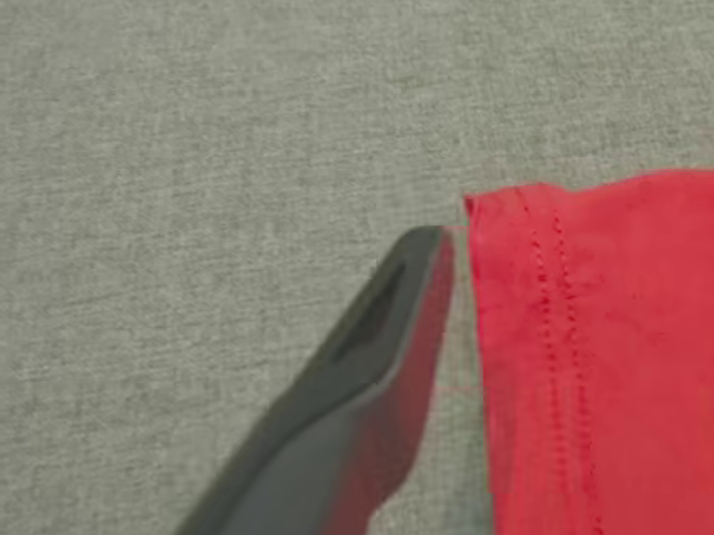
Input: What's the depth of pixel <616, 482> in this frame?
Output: approx. 0.140 m
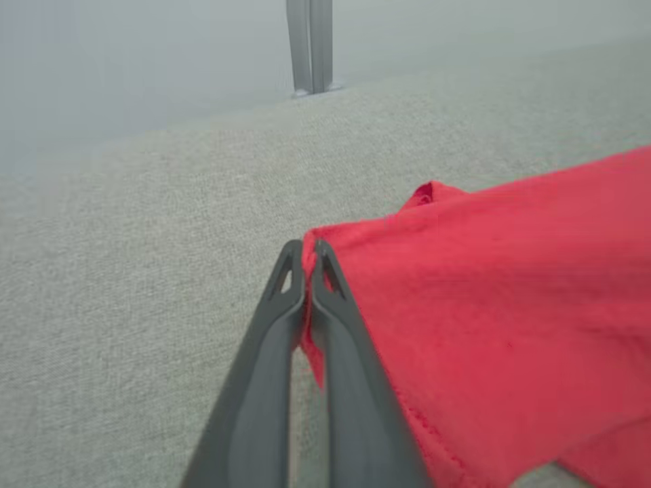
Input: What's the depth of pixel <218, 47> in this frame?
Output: approx. 0.512 m
